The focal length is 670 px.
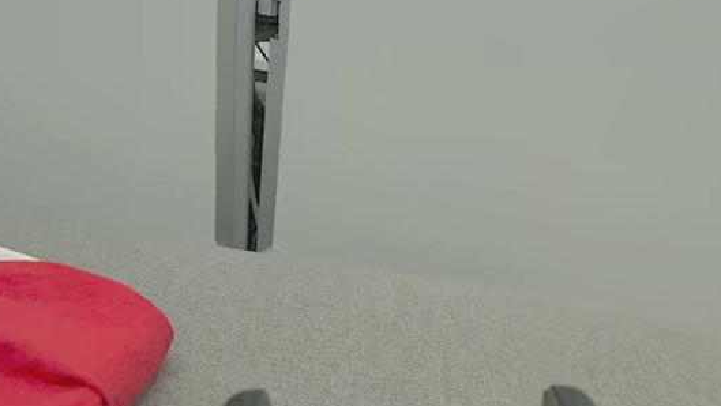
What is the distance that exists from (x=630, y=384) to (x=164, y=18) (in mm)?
568

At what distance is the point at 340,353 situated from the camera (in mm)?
356

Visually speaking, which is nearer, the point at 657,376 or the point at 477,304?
the point at 657,376

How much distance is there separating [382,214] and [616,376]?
1.407 ft

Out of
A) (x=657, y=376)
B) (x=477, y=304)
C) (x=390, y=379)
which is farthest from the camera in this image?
(x=477, y=304)

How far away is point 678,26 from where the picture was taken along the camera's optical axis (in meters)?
0.70

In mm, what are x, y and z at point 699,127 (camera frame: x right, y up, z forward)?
(362, 80, 731)

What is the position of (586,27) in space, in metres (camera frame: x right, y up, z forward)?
(0.226, 0.172, 0.711)

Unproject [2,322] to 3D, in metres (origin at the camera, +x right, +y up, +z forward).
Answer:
(-0.135, -0.045, 0.255)

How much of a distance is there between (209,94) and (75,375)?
0.53 m

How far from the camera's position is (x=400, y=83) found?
0.74 meters

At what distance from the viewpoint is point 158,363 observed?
0.29 m

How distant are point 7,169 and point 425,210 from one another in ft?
1.51

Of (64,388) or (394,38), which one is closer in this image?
(64,388)

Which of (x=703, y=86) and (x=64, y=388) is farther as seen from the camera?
(x=703, y=86)

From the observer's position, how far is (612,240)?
2.546 ft

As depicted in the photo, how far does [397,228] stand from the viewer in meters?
0.79

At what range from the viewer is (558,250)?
0.79 m

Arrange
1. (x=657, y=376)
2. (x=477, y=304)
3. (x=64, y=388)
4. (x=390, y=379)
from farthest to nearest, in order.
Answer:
(x=477, y=304) > (x=657, y=376) > (x=390, y=379) > (x=64, y=388)

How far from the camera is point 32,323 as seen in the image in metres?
0.26

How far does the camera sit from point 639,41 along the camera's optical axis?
71.1 centimetres

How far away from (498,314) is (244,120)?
41.3 cm

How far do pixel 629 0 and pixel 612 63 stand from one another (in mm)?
59
